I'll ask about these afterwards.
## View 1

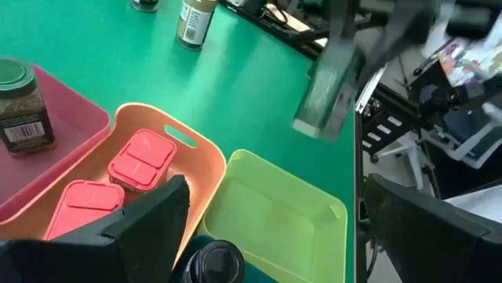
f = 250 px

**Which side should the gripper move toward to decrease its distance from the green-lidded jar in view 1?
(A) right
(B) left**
B

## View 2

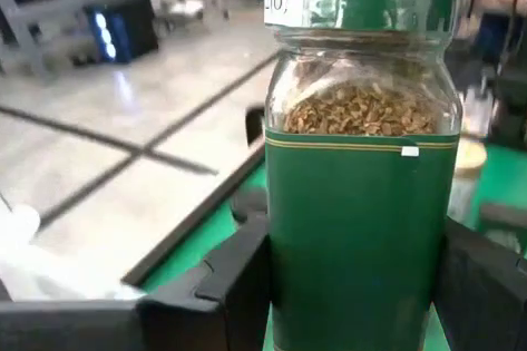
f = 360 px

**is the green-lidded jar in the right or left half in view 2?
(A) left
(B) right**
B

